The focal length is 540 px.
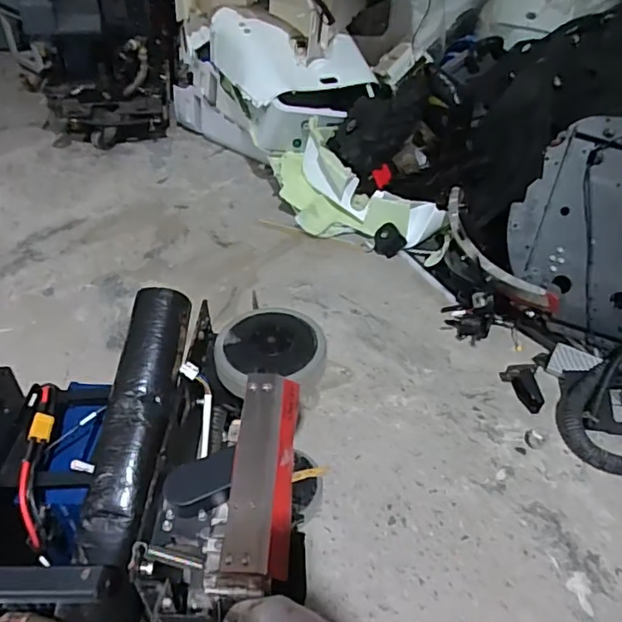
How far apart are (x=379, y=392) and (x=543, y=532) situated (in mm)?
397

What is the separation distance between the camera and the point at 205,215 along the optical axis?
1642 mm

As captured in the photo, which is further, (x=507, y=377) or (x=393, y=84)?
(x=393, y=84)

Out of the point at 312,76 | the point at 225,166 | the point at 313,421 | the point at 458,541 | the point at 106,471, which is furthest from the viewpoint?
the point at 225,166

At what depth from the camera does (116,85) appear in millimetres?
1892

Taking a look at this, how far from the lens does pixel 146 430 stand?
0.574m

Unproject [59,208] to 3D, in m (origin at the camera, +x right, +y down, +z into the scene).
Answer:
(-0.766, -0.312, 1.656)

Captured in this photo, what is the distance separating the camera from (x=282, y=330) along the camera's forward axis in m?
0.717

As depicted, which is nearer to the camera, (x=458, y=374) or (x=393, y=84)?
(x=458, y=374)

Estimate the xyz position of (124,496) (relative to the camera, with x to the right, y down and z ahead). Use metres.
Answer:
(-0.187, 0.187, 0.548)

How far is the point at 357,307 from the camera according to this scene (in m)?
1.348

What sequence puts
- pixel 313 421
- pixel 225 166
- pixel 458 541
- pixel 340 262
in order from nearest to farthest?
1. pixel 458 541
2. pixel 313 421
3. pixel 340 262
4. pixel 225 166

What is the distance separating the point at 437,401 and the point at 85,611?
788 mm

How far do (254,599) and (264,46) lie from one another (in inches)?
60.51

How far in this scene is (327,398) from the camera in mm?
1151

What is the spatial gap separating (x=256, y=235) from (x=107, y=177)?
1.963 ft

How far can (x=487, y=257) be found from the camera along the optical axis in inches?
49.11

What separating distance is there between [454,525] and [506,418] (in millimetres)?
262

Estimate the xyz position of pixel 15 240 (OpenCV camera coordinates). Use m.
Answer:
(-0.833, -0.197, 1.533)

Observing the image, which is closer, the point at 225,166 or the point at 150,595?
the point at 150,595

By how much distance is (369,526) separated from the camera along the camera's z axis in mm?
949

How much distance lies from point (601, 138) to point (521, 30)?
102.1 centimetres

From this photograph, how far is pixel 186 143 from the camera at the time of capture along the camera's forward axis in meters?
1.975
